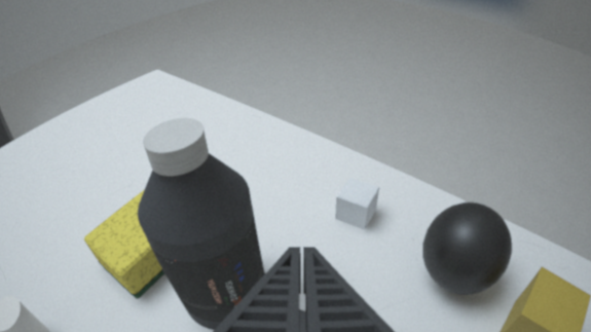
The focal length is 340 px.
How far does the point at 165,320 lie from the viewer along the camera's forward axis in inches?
8.52

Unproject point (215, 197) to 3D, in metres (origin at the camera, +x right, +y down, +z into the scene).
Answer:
(-0.038, 0.015, 0.159)

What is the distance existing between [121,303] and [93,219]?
112 mm

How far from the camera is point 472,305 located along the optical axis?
0.212m

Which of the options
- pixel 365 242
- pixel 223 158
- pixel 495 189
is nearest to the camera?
pixel 365 242

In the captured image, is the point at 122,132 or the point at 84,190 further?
the point at 122,132

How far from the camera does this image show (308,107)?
1.777 metres

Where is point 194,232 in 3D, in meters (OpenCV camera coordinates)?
(-0.047, 0.031, 0.153)

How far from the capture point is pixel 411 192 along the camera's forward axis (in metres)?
0.313

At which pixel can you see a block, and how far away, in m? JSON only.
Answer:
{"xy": [546, 315], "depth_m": 0.153}

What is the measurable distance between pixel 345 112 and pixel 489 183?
799 millimetres

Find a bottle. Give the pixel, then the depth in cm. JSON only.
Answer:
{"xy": [198, 222], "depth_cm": 15.4}

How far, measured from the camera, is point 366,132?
1.566 metres

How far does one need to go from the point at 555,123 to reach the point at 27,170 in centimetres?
228.5

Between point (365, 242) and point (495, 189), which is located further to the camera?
point (495, 189)

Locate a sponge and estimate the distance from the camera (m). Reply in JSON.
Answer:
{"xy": [125, 250], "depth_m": 0.225}

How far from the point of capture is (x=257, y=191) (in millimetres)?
324

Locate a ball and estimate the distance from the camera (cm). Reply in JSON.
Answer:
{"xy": [467, 248], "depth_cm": 18.8}

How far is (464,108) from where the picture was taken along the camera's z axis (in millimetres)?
1738

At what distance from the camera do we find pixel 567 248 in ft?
3.054

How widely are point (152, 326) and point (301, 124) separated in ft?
4.807

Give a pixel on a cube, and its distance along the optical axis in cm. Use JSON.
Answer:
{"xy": [357, 203], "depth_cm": 26.7}

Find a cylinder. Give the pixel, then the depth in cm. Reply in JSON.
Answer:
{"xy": [19, 324], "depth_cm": 16.3}
